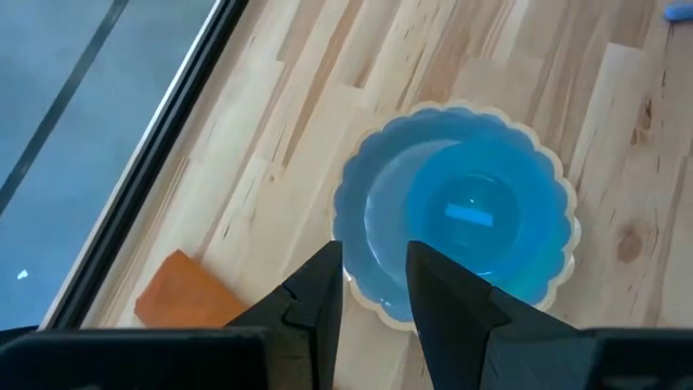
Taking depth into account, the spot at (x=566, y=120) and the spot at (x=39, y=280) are 196.6cm apart.
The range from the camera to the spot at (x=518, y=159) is 33.8cm.
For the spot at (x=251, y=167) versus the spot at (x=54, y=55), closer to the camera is the spot at (x=251, y=167).
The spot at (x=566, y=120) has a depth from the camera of 34.7cm.
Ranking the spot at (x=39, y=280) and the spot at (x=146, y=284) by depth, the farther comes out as the spot at (x=39, y=280).
